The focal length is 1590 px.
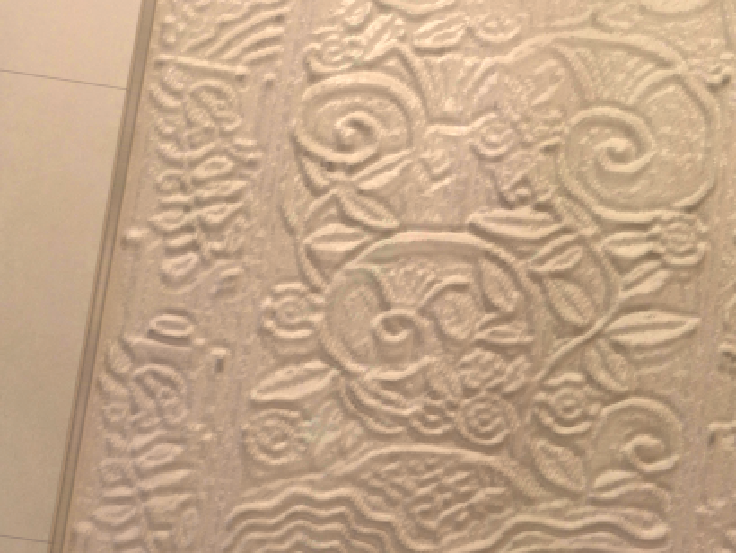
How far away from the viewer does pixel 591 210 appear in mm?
2259

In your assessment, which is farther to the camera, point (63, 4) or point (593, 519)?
point (63, 4)

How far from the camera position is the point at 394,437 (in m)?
2.23

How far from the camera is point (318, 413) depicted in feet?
7.38

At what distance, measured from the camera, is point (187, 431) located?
2259 millimetres

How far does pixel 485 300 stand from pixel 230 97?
0.46 metres

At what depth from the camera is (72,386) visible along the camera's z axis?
7.41ft

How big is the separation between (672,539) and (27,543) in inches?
34.9

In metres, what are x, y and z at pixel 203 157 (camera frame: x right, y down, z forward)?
(-0.23, -0.17, 2.32)

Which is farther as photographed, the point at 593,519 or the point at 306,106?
the point at 306,106

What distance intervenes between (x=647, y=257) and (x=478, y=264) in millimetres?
239

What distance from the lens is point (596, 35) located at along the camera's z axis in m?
2.30

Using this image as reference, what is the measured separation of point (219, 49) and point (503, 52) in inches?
15.8

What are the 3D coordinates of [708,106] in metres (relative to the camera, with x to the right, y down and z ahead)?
(0.48, -0.24, 2.27)

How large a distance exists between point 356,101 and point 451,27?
0.57ft

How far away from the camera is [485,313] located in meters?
2.26

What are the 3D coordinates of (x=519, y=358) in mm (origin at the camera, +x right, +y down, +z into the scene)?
(213, 114, 2239)

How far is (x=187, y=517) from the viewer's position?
2240 mm

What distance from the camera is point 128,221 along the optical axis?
2319mm

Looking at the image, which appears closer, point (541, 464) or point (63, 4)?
point (541, 464)

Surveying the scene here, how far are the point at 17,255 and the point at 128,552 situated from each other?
44 centimetres
